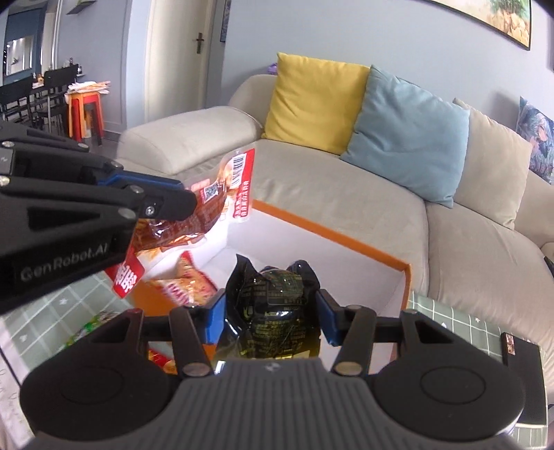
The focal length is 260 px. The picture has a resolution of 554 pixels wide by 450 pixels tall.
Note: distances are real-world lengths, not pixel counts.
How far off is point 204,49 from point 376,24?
81.19 inches

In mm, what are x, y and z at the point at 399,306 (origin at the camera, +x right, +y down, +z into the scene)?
(147, 85, 270)

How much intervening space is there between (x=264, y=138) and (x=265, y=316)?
1.013 m

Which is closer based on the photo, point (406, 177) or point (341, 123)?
point (406, 177)

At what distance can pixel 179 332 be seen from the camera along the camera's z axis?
7.3 centimetres

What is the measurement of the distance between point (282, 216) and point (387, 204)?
423 mm

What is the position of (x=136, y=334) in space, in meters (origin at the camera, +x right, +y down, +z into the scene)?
(-0.042, 0.031, 0.066)

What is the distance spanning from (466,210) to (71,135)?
114.31 inches

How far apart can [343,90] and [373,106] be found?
0.141 meters

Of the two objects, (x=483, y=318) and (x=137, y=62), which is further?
(x=137, y=62)

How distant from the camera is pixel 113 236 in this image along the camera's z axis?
0.225 ft

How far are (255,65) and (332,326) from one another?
1.493 m

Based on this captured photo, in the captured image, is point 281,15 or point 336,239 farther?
point 281,15

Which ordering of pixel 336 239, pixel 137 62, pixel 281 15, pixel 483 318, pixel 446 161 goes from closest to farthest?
1. pixel 336 239
2. pixel 483 318
3. pixel 446 161
4. pixel 281 15
5. pixel 137 62

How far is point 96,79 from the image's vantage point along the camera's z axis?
5.691 feet

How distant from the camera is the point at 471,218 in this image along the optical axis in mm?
690

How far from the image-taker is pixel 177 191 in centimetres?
13.1

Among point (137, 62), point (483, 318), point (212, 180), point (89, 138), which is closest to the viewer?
point (212, 180)

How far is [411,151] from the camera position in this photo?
0.749 meters

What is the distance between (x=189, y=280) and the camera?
0.313 metres

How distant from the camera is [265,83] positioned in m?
1.088

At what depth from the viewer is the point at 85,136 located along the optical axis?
186.7 cm

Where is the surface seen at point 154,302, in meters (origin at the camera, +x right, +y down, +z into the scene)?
(-0.117, 0.067, 0.231)
